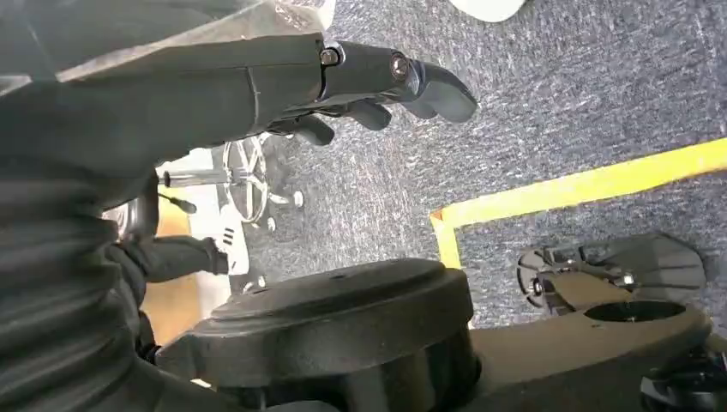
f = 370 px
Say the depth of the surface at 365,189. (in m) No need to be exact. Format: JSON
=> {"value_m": 0.85}
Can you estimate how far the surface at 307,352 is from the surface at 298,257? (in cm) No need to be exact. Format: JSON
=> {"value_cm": 99}
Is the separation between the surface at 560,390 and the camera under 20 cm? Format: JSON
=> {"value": true}
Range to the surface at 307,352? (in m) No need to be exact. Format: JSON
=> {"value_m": 0.10}
